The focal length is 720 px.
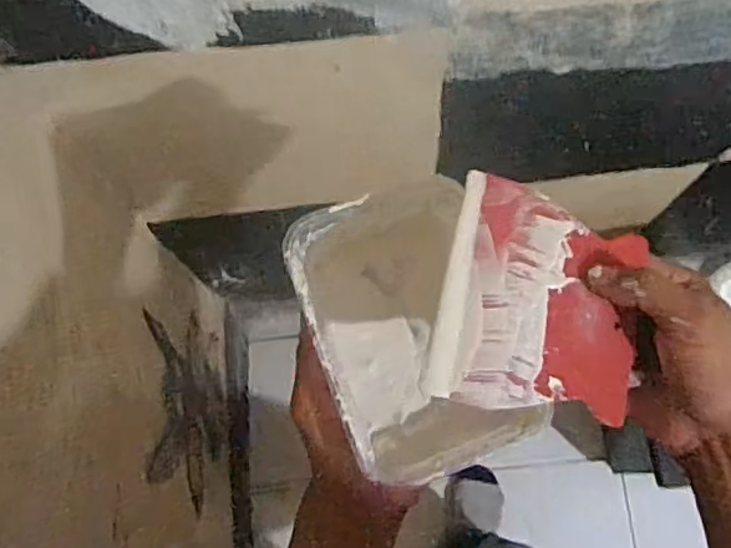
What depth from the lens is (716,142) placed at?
90.1cm

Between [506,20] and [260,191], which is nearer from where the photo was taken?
[506,20]

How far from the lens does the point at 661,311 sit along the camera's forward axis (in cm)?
35.7

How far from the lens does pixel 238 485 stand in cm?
129.1

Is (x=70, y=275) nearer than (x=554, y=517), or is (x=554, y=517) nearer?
(x=70, y=275)

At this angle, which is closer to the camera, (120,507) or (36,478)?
(36,478)

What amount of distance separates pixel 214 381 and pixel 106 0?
30.89 inches

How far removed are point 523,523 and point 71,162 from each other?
3.266 feet

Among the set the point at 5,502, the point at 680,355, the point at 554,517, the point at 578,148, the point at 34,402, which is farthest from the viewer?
the point at 554,517

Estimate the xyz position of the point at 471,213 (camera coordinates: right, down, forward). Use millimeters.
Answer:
(57, -32, 384)

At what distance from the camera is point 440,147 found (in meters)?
0.821

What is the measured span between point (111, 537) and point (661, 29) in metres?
0.747

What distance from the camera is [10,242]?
2.060 feet

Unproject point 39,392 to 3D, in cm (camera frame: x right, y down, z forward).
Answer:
(-29.3, 10.7, 65.8)

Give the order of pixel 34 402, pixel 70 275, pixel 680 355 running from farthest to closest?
pixel 70 275 → pixel 34 402 → pixel 680 355

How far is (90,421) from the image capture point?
758 millimetres

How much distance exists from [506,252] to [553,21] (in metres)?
0.345

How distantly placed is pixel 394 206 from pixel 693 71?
480 millimetres

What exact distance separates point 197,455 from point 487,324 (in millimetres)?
843

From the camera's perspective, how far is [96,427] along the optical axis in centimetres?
77.0

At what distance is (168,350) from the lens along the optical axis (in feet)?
3.411

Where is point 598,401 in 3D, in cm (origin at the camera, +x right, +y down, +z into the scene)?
(12.1, 6.6, 36.9)

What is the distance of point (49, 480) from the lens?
0.661 metres
